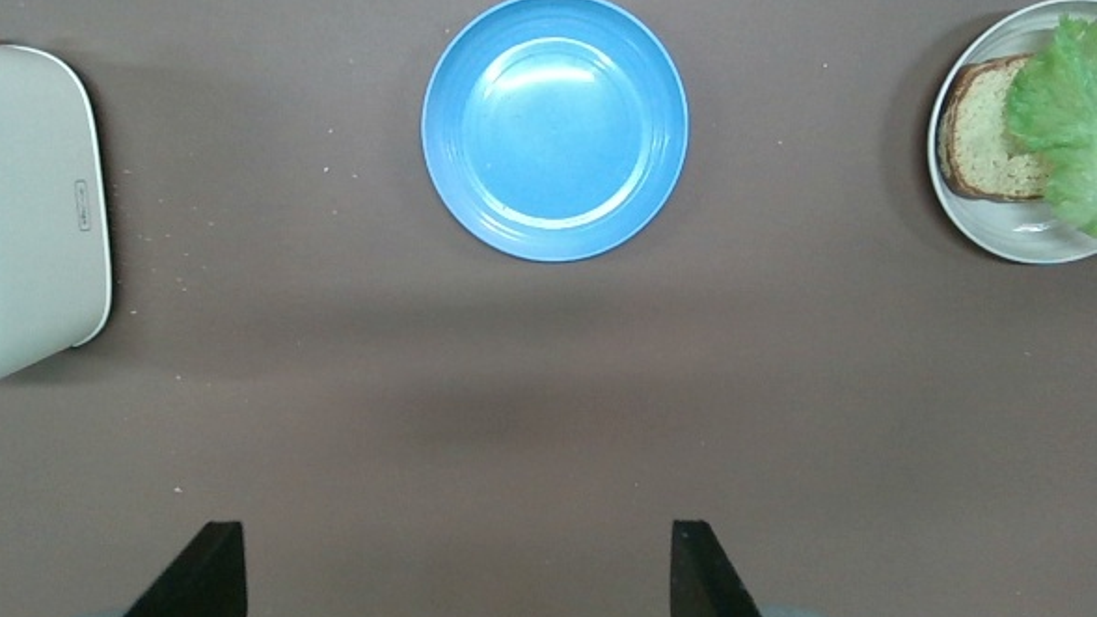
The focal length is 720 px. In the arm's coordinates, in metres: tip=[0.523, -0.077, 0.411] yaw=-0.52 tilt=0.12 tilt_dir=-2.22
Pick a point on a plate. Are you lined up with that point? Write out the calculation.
Plate: at (557, 103)
Spot straight below the gripper: (501, 235)
Error right in the image ≈ 0.045 m
Error up in the image ≈ 0.099 m
Image right, in the arm's axes = (cos(yaw), sin(yaw)) = (cos(-0.52), sin(-0.52)) = (0.868, -0.497)
Image up, in the arm's axes = (-sin(yaw), cos(yaw)) = (0.497, 0.868)
Move = error right × image right + error up × image up = 0.045 × (0.868, -0.497) + 0.099 × (0.497, 0.868) = (0.088, 0.064) m
Target = tip + move = (0.523, -0.077) + (0.088, 0.064) = (0.611, -0.013) m
Distance to move = √(0.088² + 0.064²) = 0.109 m
Lined up (within 0.02 m)? 0.109 ≥ 0.02, so no
